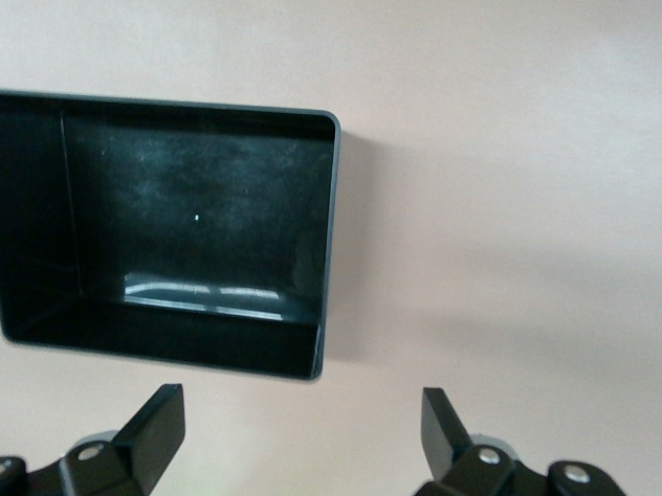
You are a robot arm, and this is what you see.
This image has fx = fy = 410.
Now determine: the point at (x=306, y=285) or the point at (x=535, y=100), which is farther from the camera?
the point at (x=306, y=285)
Which of the point at (x=437, y=184) and the point at (x=38, y=415) is at the greater distance from the camera?
the point at (x=38, y=415)
From the camera, how far is the point at (x=89, y=346) (cm)?
40.8 cm
how far is it the point at (x=437, y=184) to the point at (x=38, y=415)
(Unit: cm)
59.7 cm
From the camera, how far is the point at (x=410, y=351) (cm)?
46.3 cm
If I'm looking through this camera, how far away is the point at (x=101, y=65) (cm)?
42.2 cm
Checking: how far is the point at (x=410, y=351) from the point at (x=89, y=346) (cm)?
34.0 cm
